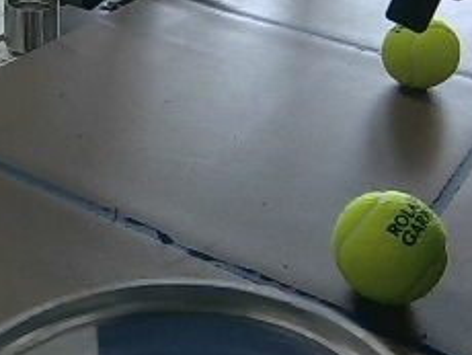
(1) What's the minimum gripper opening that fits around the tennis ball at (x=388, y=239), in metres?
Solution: 0.065 metres
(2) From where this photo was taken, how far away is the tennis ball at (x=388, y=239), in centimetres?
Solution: 56.1 centimetres
